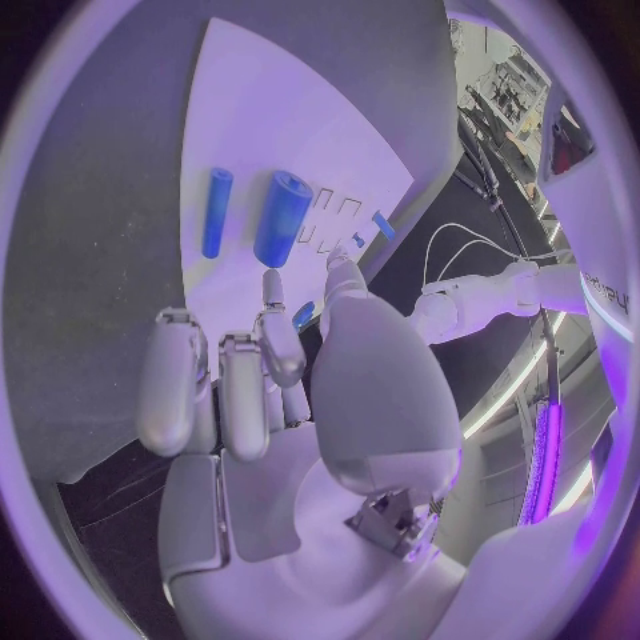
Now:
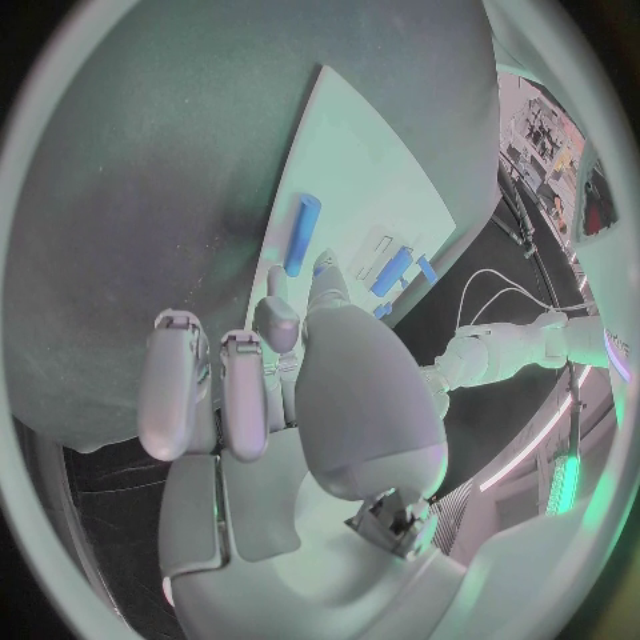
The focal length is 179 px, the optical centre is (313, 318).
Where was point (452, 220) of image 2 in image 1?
[410, 175]
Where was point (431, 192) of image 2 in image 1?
[378, 141]
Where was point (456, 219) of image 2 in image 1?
[414, 173]
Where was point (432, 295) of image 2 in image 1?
[396, 255]
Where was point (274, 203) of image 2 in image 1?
[184, 172]
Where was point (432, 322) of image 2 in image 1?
[398, 281]
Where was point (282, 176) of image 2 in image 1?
[188, 141]
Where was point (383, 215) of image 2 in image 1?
[321, 167]
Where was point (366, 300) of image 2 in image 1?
[320, 265]
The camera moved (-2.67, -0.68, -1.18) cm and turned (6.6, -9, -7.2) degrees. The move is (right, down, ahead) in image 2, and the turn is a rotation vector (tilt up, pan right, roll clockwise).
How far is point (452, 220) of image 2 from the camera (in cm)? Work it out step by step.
Match in image 1: (410, 175)
Lens distortion: too large to triangulate
Depth by eye ≈ 26.0 cm
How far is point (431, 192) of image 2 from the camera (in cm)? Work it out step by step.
Match in image 1: (378, 141)
Lens distortion: too large to triangulate
Depth by eye ≈ 16.7 cm
